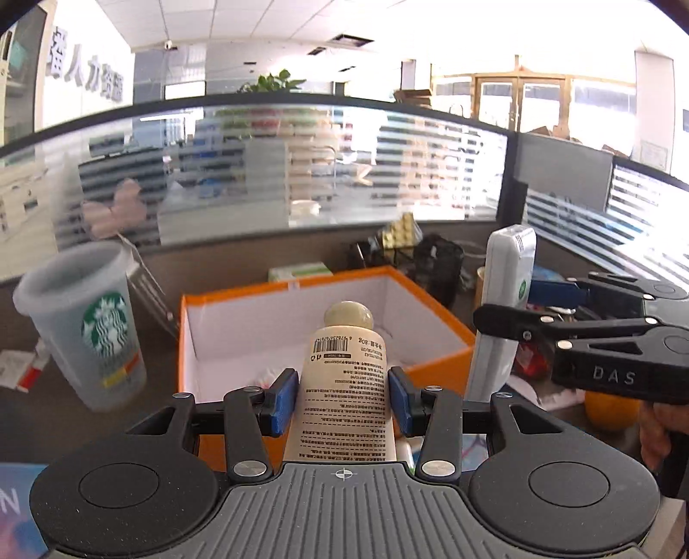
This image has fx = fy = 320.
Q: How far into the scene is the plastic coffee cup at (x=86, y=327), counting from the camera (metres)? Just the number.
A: 0.246
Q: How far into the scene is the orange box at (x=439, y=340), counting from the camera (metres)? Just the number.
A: 0.367
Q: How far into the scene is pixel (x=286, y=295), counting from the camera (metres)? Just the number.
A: 0.405
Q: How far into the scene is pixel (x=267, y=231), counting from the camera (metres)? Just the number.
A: 0.485
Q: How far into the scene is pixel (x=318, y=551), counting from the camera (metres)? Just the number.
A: 0.039
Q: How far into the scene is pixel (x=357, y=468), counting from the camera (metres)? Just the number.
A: 0.061
